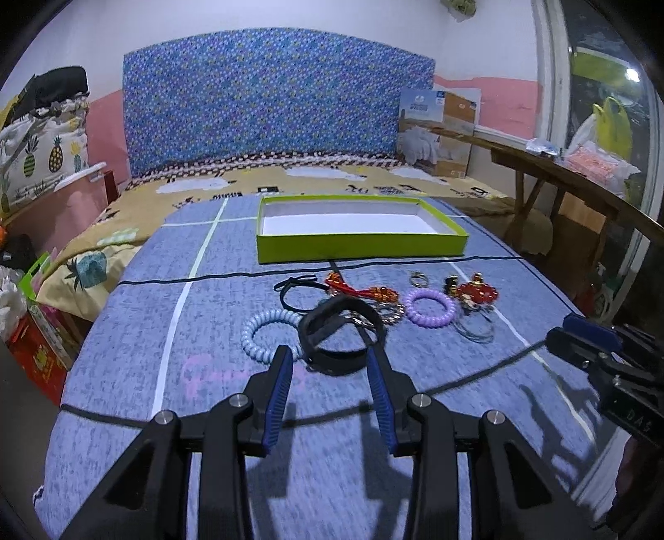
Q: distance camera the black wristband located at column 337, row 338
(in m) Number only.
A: 0.193
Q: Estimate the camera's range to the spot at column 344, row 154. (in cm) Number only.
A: 142.3
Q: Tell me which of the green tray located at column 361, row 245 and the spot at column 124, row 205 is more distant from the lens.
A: spot at column 124, row 205
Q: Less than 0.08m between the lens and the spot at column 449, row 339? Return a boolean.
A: false
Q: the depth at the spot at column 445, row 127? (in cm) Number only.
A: 107.6
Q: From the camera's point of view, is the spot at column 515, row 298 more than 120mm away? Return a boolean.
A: true
